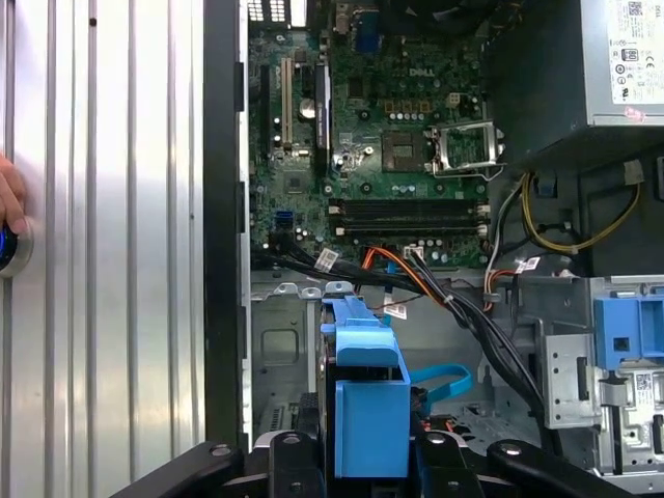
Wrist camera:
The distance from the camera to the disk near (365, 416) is 109 mm.
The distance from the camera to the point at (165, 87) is 424 mm.
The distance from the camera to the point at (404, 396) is 110 mm.
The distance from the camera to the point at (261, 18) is 398 mm.
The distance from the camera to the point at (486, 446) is 339 mm.
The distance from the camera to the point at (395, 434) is 109 mm.
